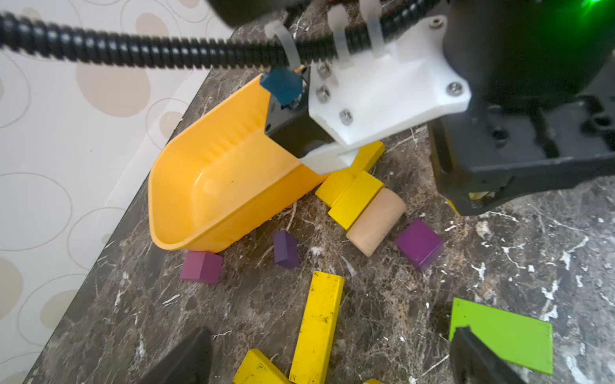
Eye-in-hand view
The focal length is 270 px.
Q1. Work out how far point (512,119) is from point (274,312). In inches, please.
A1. 10.4in

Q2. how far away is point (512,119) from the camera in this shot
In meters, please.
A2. 0.091m

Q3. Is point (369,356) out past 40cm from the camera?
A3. no

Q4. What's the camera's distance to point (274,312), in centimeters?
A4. 28.6cm

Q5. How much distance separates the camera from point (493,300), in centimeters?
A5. 20.3cm

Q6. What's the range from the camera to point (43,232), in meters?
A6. 0.436m

